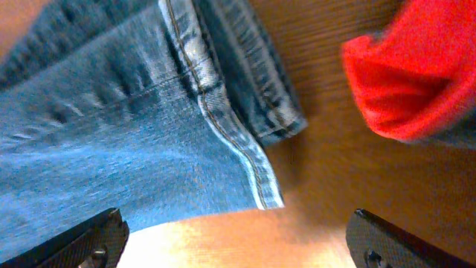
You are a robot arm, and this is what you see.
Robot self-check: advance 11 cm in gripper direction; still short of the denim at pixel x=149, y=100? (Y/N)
N
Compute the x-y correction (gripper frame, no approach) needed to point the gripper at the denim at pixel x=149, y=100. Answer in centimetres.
4.6 cm to the left and 3.3 cm up
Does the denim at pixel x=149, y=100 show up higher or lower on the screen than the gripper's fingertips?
higher
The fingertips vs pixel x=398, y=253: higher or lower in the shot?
higher
